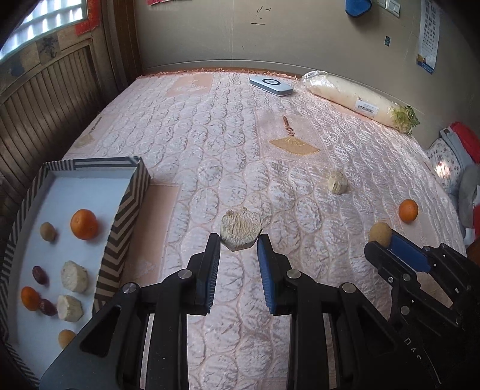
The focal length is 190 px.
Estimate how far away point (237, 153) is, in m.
0.24
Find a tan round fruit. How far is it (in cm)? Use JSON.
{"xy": [380, 232], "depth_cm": 11.7}
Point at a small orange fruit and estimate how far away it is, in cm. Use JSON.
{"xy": [84, 225], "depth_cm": 13.9}
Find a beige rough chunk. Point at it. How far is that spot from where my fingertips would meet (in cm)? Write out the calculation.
Where the fingertips would meet: at (237, 244), depth: about 13.1 cm
Beige rough chunk: at (240, 229), depth: about 12.1 cm
Forward = object depth - fingertip depth = 12.1 - 13.1 = -1.0 cm
Right of the fingertips: about 0.2 cm
Down from the fingertips: about -1.3 cm
Distance = sqrt(forward^2 + right^2 + down^2) = sqrt((-1.0)^2 + 0.2^2 + (-1.3)^2) = 1.7 cm
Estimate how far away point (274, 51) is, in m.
0.53
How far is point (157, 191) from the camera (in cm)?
19.8
